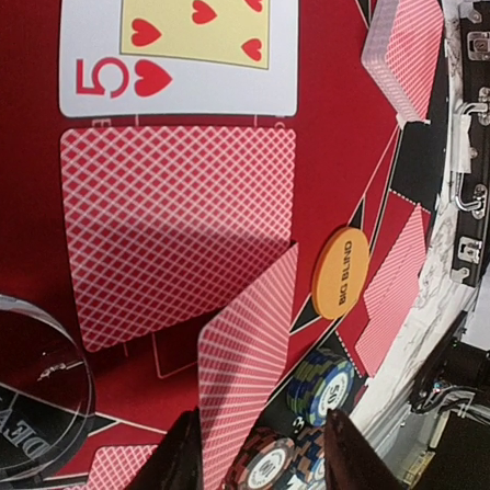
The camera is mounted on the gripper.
Depth-wise, along the approach, the card at <161, 37> lies in front of the fingers by 4.4 centimetres.
Taken left-right from the claw, the card at <161, 37> is located 2.9 centimetres to the left.
In the gripper's frame, the card at <161, 37>'s up/down displacement from the approach line is 9.9 centimetres up.
